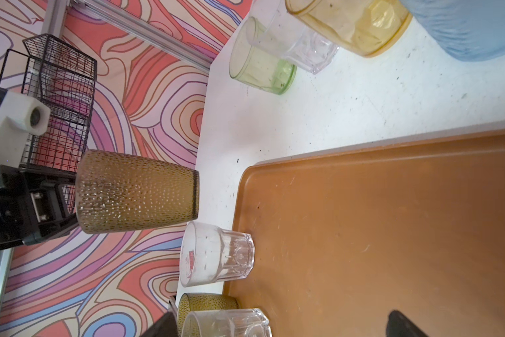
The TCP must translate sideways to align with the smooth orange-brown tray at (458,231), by 0.119 metres to the right.
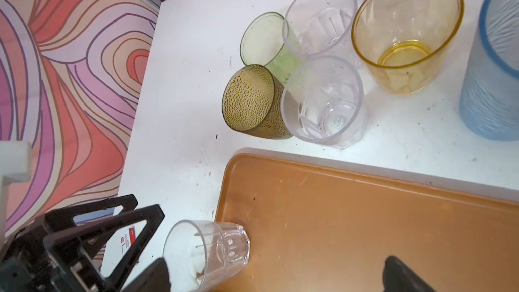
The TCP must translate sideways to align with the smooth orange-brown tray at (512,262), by 0.207 metres to the right.
